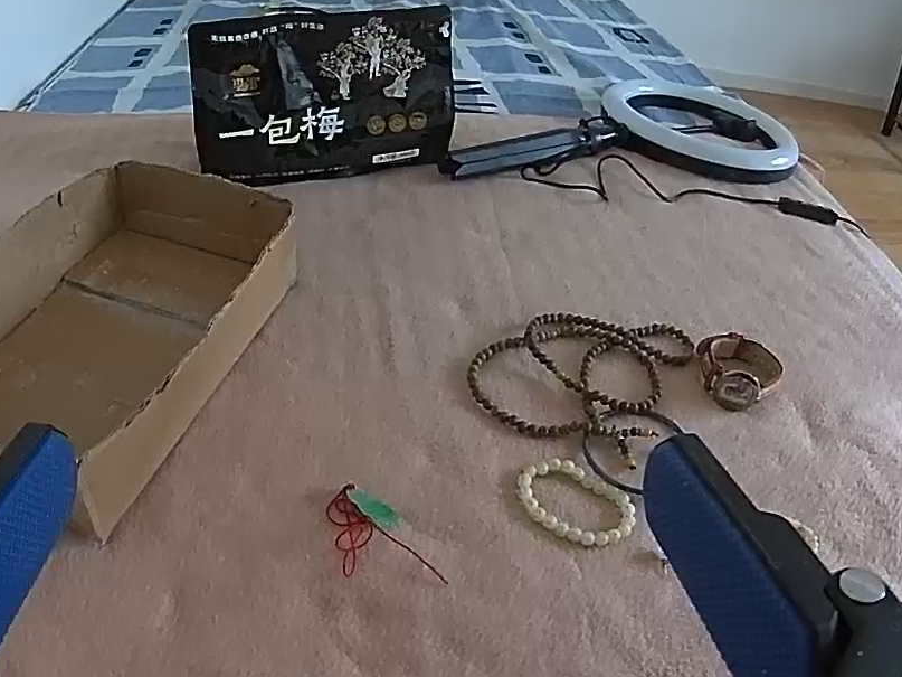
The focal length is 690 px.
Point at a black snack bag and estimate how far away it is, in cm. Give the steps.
Location: (296, 95)
Edge pixels: (193, 102), (452, 80)
Size in pixels = sqrt((452 - 193)^2 + (102 - 80)^2) = 260 px
Actual size ≈ 23.4 cm
Distance = focal length * actual size / size in pixels = 690 * 23.4 / 260 = 62.1 cm
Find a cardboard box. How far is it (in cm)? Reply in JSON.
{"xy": [104, 317], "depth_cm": 45.0}
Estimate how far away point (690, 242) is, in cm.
55.9
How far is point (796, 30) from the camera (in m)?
1.741
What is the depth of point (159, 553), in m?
0.313
